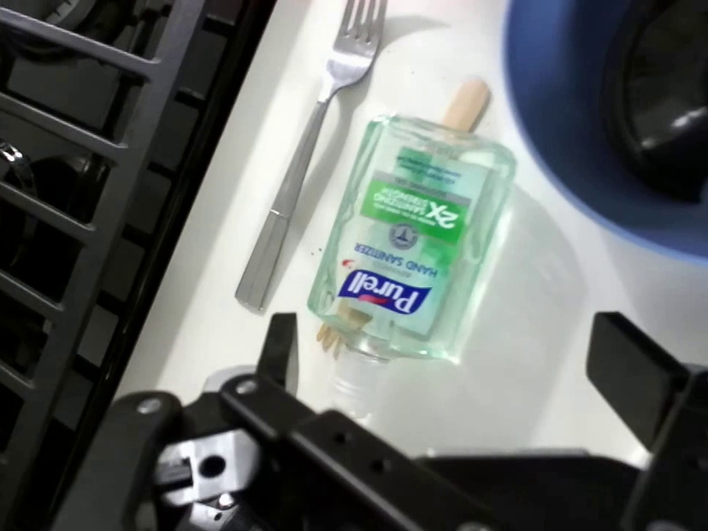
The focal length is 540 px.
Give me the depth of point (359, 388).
29.1 centimetres
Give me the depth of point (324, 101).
30.2 centimetres
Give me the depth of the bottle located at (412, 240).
23.7 centimetres
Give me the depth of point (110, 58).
30.3 centimetres
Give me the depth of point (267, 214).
31.3 centimetres
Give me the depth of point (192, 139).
32.3 centimetres
